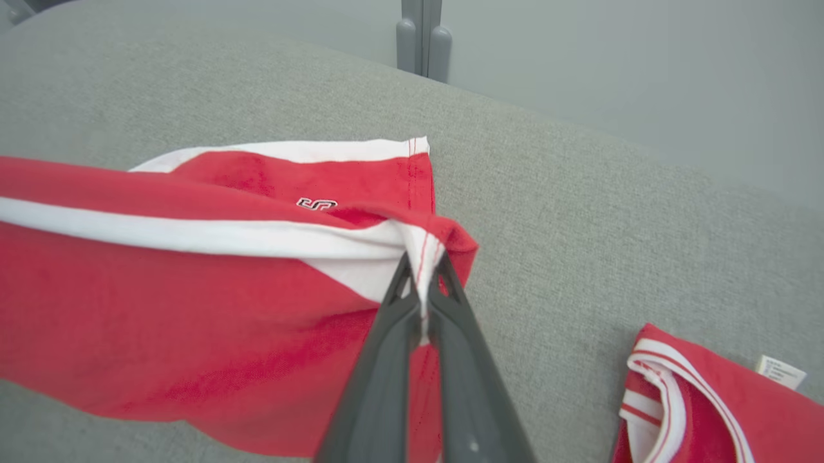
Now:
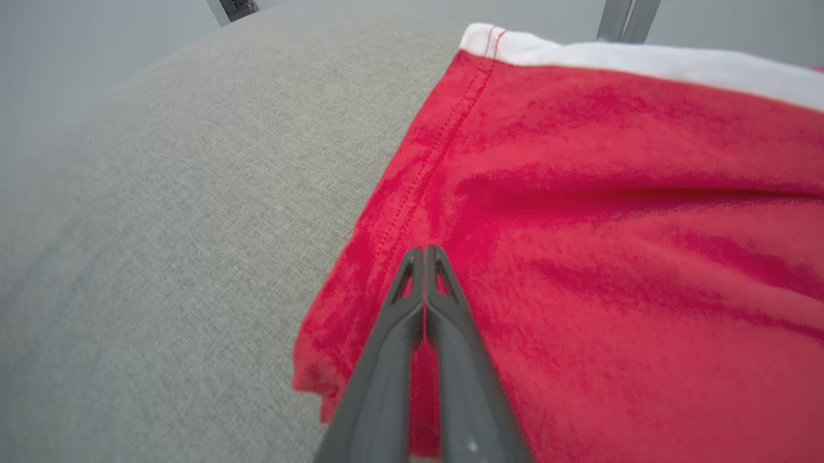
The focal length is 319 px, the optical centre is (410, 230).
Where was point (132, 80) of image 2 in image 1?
out of view
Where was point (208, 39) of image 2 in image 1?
out of view
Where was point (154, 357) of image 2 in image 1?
out of view
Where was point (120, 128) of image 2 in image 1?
out of view
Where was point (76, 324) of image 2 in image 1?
out of view
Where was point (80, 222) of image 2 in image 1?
out of view
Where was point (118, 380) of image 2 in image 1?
out of view
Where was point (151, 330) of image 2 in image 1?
out of view
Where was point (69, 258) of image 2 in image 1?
out of view
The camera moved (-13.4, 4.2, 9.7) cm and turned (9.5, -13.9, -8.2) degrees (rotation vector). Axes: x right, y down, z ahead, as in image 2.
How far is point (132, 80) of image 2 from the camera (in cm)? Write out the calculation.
Match in image 1: out of view, so can't triangulate
Estimated depth ~ 34.7 cm
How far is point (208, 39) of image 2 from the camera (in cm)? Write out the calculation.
Match in image 1: out of view, so can't triangulate
Estimated depth ~ 38.1 cm
